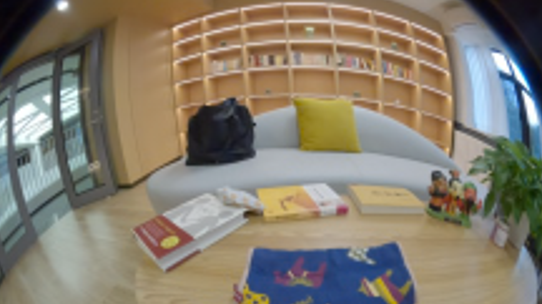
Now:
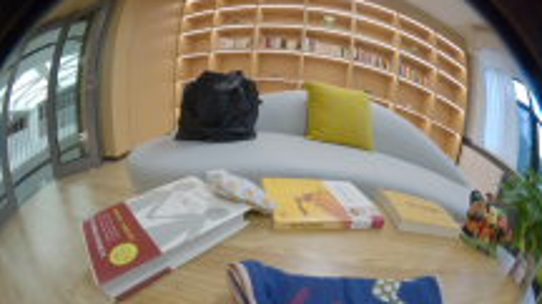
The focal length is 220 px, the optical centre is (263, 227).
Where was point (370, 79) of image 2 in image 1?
[357, 81]
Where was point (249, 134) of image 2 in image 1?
[248, 154]
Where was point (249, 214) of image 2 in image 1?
[247, 214]
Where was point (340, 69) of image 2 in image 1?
[327, 76]
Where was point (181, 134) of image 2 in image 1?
[191, 160]
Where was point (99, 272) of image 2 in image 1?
[156, 253]
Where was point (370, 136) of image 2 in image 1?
[357, 139]
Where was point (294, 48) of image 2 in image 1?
[282, 63]
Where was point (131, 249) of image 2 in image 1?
[175, 239]
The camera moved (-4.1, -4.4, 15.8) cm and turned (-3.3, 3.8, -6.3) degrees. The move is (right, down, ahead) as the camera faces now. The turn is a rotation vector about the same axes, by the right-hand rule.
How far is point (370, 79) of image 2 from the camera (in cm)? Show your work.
In image 1: (357, 81)
Lens distortion: too large to triangulate
Depth by eye ~ 197.6 cm
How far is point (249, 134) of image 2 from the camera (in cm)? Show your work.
In image 1: (248, 154)
Lens distortion: too large to triangulate
Depth by eye ~ 93.2 cm
